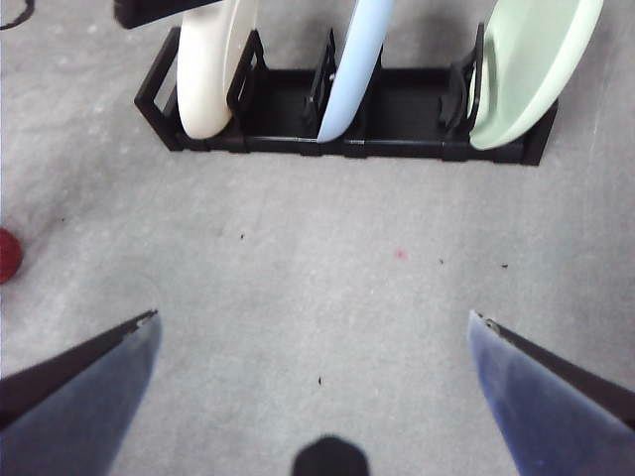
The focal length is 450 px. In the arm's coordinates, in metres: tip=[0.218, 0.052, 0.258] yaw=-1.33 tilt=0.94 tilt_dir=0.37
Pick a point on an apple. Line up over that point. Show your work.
Apple: pixel (8, 254)
Spot straight below the gripper: (376, 440)
Gap right in the image ≈ -0.358 m
Gap up in the image ≈ 0.171 m
Image right, in the arm's axes = (cos(yaw), sin(yaw)) = (cos(-1.33), sin(-1.33)) = (0.238, -0.971)
Image up, in the arm's axes = (-sin(yaw), cos(yaw)) = (0.971, 0.238)
Move = gap right × image right + gap up × image up = -0.358 × (0.238, -0.971) + 0.171 × (0.971, 0.238) = (0.081, 0.388) m
Target = tip + move = (0.218, 0.052) + (0.081, 0.388) = (0.299, 0.440) m
Length of the move = √(0.081² + 0.388²) = 0.396 m
Lined up already (within 0.02 m)? 0.396 ≥ 0.02, so no
